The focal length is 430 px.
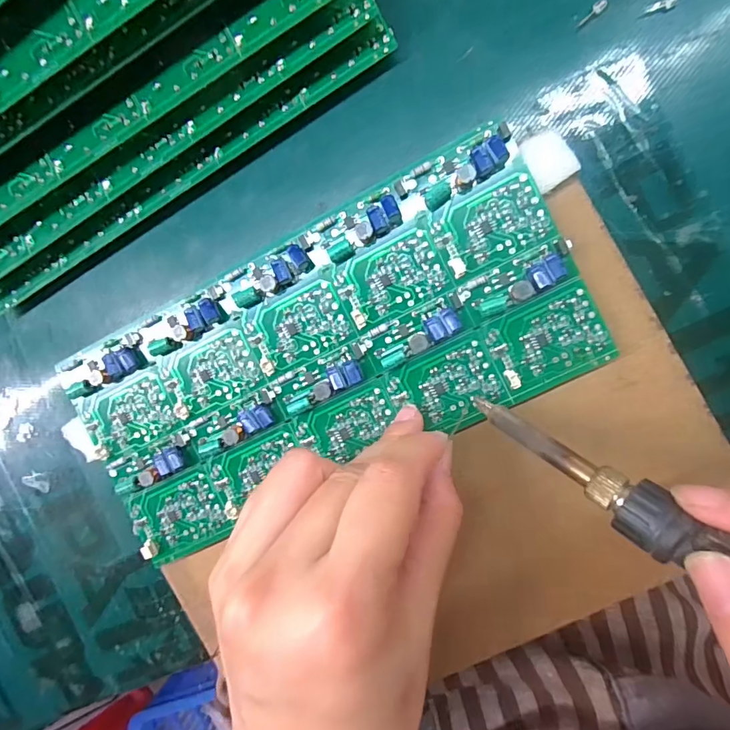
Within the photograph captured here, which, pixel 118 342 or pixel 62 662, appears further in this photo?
pixel 62 662

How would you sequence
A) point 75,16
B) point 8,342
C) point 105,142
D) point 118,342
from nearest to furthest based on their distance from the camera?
point 75,16, point 105,142, point 118,342, point 8,342

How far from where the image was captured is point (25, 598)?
231mm

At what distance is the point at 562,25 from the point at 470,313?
12.4cm

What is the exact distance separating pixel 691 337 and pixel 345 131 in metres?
0.172

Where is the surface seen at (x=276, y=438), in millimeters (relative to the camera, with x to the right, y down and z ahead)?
(-40, 33, 193)

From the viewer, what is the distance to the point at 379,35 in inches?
7.03

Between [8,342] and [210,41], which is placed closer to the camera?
[210,41]

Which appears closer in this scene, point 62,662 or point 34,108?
point 34,108

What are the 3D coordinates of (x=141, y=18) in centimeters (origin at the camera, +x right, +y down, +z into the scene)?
(-8.1, -12.6, 15.5)

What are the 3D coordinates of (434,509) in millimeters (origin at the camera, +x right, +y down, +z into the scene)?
(25, 51, 151)

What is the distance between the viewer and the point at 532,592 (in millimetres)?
197

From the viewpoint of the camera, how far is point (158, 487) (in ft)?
0.660

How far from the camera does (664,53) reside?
17.3 cm

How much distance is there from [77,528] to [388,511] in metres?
0.194

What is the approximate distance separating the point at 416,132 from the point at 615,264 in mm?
103

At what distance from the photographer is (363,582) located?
109 mm

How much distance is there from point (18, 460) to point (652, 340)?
0.314 meters

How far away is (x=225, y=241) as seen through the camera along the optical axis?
0.203 m

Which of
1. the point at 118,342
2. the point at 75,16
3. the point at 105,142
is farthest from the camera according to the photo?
the point at 118,342

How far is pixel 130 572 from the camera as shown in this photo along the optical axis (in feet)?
0.734

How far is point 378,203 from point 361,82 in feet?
0.190

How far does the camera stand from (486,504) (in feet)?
0.639
